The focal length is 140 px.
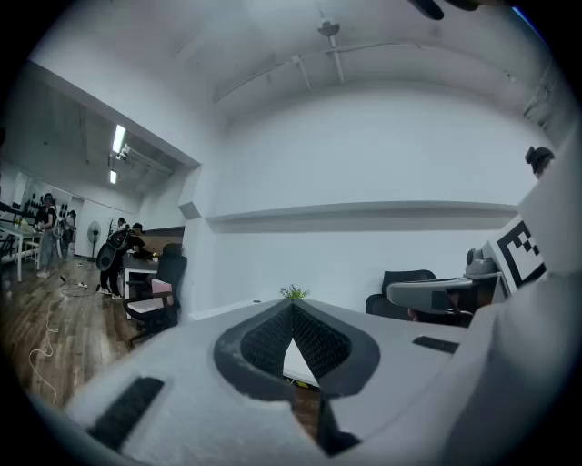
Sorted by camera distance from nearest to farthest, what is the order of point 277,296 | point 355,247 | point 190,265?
point 355,247 < point 277,296 < point 190,265

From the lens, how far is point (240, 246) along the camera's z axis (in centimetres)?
133.3

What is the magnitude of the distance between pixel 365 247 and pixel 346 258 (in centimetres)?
15.6

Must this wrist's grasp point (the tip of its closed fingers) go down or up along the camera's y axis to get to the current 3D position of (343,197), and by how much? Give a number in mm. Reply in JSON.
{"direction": "up", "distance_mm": 281}

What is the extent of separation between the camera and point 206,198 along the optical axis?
144.7cm

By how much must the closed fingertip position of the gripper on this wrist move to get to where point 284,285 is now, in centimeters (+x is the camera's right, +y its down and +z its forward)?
(-6.3, 38.2, 94.9)

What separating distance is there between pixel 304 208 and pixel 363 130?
0.856 meters

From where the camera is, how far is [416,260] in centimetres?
72.6

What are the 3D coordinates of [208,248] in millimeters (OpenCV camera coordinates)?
(-955, 205, 1448)

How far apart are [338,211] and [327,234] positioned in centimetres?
19.3

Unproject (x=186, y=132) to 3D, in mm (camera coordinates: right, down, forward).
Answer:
(-1230, -1171, 1176)

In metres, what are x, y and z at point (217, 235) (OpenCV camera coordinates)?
(-0.869, 0.048, 1.516)

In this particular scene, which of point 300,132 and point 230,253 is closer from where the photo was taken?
point 300,132

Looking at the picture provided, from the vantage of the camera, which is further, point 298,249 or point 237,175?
point 237,175

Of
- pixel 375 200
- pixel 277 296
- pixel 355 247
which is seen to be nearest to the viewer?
pixel 375 200

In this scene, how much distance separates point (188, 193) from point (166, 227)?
1242 mm

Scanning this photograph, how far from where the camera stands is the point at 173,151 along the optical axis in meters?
1.147

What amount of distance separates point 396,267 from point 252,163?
1560 mm

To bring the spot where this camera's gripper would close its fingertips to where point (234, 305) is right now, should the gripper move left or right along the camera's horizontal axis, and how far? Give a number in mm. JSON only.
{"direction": "left", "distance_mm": 406}

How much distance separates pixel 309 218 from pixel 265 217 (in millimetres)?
429

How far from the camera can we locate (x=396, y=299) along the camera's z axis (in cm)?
13.4

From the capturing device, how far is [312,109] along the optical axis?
1205 mm

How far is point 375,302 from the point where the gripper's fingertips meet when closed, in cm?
79.2

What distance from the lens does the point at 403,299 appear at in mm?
125

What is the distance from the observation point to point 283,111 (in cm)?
138.7

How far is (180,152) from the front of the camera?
1.187 m

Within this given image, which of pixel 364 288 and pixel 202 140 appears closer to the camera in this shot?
pixel 364 288
